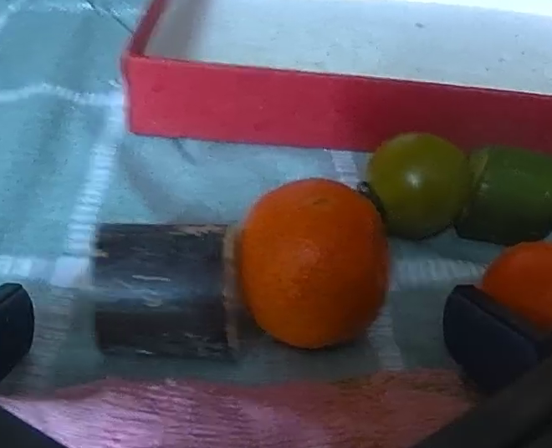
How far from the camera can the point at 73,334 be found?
16.2cm

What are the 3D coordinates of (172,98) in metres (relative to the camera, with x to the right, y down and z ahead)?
(-0.038, -0.046, 0.225)

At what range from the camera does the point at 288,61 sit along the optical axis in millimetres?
296

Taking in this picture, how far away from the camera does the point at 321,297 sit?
147mm

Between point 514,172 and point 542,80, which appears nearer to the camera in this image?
point 514,172

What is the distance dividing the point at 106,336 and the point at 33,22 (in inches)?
9.76

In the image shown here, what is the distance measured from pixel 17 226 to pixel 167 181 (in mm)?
56

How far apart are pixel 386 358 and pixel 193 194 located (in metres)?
0.091

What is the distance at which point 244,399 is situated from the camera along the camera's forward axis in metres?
0.139

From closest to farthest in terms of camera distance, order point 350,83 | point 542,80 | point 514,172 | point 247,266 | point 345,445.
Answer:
point 345,445, point 247,266, point 514,172, point 350,83, point 542,80

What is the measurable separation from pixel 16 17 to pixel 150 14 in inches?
4.73

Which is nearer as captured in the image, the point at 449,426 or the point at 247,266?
the point at 449,426

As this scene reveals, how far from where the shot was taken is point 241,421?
13.1 cm

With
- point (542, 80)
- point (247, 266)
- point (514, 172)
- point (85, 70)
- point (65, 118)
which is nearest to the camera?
point (247, 266)

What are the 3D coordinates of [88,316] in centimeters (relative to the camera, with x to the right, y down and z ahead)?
(-5.2, 2.7, 16.8)

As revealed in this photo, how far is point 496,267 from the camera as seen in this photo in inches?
6.15

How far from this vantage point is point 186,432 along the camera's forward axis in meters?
0.127

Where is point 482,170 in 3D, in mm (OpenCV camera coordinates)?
(65, -16, 189)

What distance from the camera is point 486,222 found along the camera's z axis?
0.194 m

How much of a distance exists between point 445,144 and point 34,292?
0.135 m

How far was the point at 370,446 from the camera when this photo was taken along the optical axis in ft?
0.416

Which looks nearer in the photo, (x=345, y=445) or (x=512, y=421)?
(x=512, y=421)

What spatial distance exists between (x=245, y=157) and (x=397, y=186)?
0.226 feet
